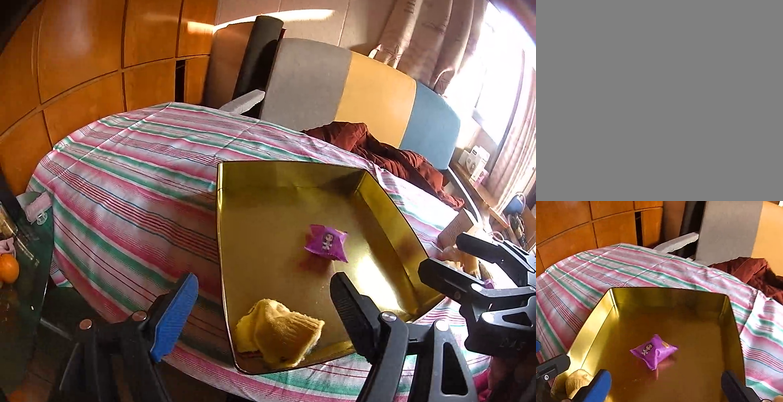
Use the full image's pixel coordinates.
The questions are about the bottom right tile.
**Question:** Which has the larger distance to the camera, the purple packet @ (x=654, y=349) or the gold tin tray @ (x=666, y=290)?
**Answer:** the gold tin tray

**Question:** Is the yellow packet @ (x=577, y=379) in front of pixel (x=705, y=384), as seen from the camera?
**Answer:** yes

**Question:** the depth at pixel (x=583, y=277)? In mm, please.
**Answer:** around 539 mm

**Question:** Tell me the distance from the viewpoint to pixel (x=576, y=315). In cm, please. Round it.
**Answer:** around 37 cm

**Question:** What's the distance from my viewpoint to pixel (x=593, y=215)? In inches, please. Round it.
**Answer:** around 32 in

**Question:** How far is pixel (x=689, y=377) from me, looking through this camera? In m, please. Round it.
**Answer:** around 0.23 m

